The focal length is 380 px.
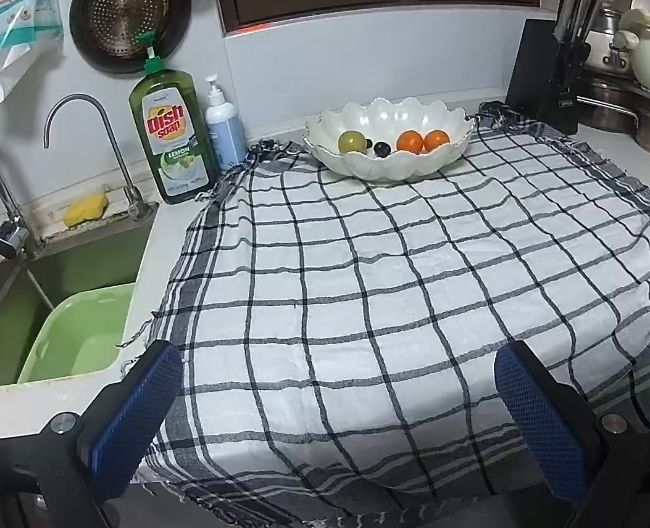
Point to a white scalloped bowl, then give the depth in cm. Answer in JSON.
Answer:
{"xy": [441, 162], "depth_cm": 51.0}

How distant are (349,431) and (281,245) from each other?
262 millimetres

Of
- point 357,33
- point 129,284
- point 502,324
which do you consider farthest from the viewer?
point 129,284

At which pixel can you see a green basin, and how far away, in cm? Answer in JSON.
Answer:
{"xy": [83, 334], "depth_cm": 65.9}

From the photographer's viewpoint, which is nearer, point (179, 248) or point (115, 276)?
point (179, 248)

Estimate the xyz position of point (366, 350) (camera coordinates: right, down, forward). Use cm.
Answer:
(3.6, 7.6, 32.5)

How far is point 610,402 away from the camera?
0.287 metres

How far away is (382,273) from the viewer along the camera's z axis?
40.1cm

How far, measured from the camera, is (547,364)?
0.291 metres

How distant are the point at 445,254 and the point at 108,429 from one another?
38.8 cm

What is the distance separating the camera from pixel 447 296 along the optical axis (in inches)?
14.10

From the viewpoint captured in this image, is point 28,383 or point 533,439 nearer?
point 533,439

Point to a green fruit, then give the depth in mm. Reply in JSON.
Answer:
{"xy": [350, 140], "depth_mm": 597}

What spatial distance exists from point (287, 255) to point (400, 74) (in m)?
0.475

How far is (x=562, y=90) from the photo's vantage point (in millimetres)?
571

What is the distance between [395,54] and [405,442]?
0.673 meters

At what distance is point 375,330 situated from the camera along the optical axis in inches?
13.45

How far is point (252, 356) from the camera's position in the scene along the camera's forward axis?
13.32 inches

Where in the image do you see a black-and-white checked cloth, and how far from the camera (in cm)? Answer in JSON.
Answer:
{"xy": [404, 284], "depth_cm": 38.3}

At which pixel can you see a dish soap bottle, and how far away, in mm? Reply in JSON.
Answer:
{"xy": [166, 149], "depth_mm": 557}

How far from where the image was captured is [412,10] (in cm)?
60.3

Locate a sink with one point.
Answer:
(3,303)

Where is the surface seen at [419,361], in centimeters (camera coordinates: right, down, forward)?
(7.9, 8.3, 30.6)
